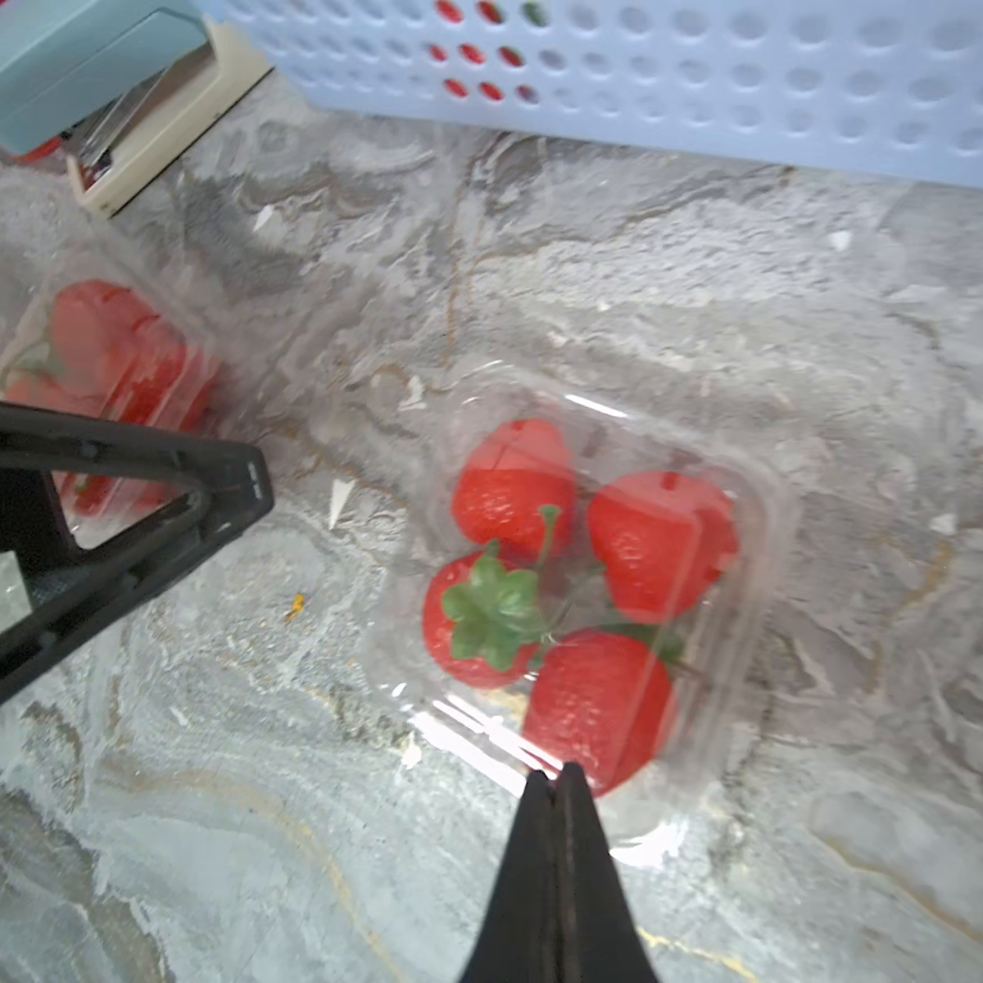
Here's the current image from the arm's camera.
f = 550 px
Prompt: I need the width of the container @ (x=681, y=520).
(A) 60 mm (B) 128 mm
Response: (B)

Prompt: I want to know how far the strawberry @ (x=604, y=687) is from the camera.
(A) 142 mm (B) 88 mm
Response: (A)

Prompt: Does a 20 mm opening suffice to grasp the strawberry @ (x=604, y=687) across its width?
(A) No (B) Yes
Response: (A)

